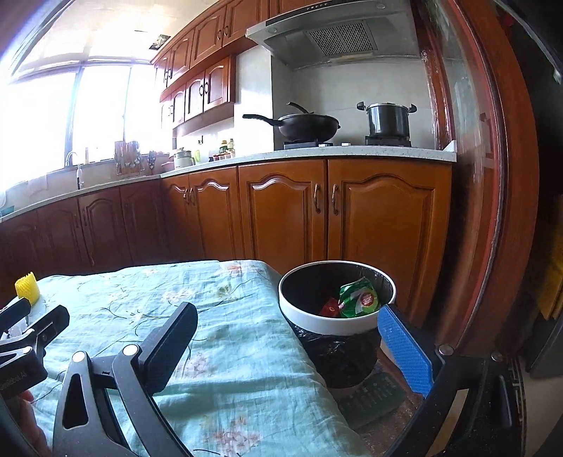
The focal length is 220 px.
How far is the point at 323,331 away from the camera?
263 millimetres

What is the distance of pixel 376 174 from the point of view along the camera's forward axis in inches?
27.09

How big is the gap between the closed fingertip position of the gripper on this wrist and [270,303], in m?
0.218

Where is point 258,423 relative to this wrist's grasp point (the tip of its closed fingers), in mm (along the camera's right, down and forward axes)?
(-25, 127, 12)

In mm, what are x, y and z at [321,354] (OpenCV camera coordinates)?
(50, 157, 267)

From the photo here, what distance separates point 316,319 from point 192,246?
126.2 cm

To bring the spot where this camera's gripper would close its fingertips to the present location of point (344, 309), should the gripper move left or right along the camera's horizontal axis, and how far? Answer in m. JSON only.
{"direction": "right", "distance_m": 0.102}

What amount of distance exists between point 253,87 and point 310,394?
1510 mm

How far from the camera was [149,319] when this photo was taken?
10.89 inches

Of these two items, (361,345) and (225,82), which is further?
(225,82)

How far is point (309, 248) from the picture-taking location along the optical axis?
891 mm

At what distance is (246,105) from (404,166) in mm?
1075

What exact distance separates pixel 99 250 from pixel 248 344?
4.678ft

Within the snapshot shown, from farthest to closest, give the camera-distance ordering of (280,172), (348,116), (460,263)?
(348,116) > (280,172) > (460,263)

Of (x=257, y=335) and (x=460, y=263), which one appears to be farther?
(x=460, y=263)

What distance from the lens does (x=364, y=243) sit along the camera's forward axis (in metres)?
0.787

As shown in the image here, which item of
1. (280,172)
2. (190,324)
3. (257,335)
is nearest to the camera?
(190,324)

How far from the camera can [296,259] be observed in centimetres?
94.0

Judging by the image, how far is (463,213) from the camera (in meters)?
0.604

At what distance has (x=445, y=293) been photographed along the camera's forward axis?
0.712 meters

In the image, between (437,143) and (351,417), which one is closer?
(351,417)

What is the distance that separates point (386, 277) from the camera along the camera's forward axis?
0.357m

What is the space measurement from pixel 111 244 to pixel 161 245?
412mm

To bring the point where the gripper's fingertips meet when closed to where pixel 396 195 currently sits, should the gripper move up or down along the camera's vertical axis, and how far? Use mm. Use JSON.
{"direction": "up", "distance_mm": 196}

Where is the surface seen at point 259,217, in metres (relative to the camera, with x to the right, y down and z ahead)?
(-0.118, -0.108, 0.979)

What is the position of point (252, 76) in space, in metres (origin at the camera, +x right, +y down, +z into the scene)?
(-0.217, -1.080, 1.116)

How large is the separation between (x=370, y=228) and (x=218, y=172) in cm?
77.8
